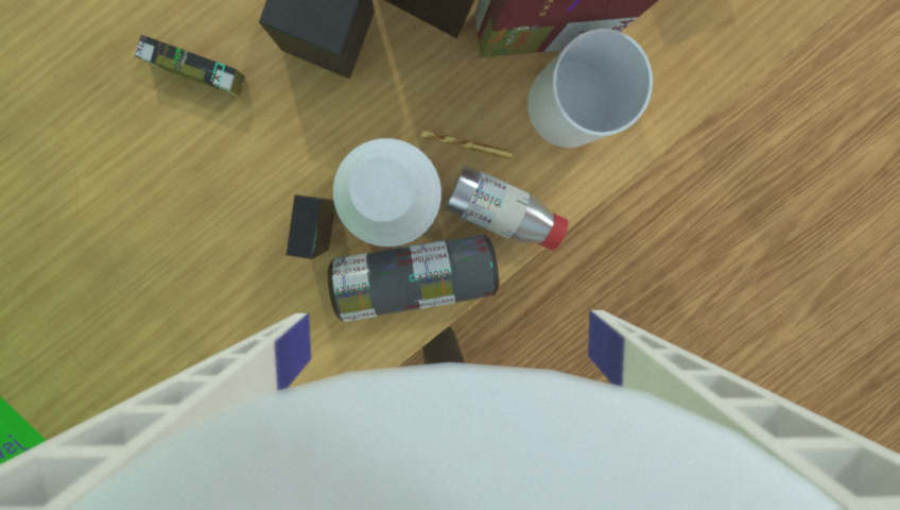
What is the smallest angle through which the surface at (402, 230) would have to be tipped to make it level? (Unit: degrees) 63°
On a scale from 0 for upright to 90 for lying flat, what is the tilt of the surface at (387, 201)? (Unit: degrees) 90°
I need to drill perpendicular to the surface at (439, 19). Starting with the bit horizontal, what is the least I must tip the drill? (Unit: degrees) 0°
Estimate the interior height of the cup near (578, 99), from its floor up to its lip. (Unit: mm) 66 millimetres
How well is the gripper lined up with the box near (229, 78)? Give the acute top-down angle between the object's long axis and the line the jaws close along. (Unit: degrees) 20°
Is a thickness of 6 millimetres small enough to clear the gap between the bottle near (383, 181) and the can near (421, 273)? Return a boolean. true
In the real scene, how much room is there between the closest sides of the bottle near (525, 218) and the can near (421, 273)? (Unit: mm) 5 millimetres
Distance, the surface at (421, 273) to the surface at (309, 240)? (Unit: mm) 87 millimetres
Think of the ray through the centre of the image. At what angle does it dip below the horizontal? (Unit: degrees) 82°
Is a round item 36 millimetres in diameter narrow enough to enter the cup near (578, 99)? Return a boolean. true
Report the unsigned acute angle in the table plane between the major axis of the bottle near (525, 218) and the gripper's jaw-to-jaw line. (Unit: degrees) 24°
